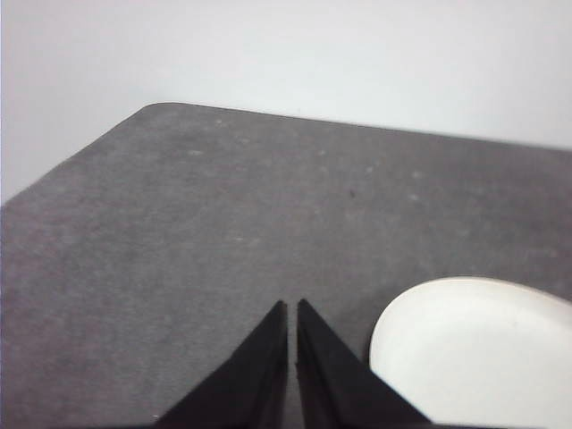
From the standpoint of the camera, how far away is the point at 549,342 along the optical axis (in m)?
0.31

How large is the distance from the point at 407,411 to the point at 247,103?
2.303 feet

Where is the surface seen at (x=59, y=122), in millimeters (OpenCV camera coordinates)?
(-428, -169, 749)

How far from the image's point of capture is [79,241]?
0.36 meters

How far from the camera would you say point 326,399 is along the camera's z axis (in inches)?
2.95

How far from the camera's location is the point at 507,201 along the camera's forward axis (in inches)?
20.23

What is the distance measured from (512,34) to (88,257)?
0.68m

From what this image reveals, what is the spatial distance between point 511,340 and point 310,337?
0.27m

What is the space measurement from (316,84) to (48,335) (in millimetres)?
568

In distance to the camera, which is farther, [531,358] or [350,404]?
[531,358]

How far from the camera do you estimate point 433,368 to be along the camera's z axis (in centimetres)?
27.6

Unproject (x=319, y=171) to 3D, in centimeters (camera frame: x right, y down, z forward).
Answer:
(3.6, -5.8, 53.9)

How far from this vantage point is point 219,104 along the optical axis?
2.386 feet

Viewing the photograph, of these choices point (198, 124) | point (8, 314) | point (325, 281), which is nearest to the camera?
point (8, 314)

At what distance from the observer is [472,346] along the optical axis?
298 mm

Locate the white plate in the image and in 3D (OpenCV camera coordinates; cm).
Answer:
(478, 353), at (13.3, 9.9, 29.3)

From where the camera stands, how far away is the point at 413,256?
1.276 feet

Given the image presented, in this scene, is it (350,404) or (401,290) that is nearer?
(350,404)
